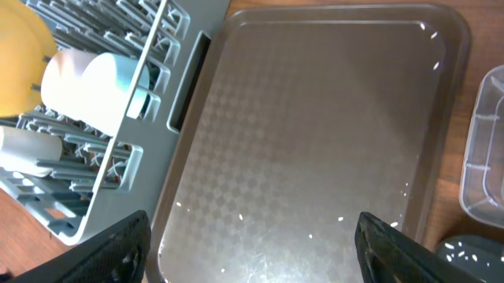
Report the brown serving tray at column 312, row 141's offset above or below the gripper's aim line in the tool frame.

down 5.1cm

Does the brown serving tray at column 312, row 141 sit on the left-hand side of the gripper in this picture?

no

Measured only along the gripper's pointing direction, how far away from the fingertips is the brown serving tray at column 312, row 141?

approx. 19.3cm

